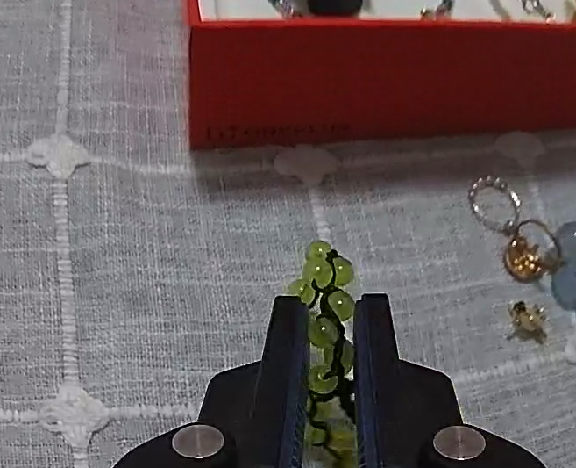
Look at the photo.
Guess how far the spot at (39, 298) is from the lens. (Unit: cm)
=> Around 15.8 cm.
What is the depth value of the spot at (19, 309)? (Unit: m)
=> Close to 0.156 m.
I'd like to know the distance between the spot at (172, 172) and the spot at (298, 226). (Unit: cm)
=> About 3.9 cm.
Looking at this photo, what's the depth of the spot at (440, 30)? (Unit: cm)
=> That's 14.3 cm.
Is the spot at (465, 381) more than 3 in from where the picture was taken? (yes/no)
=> yes
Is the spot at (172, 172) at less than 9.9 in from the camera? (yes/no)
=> yes
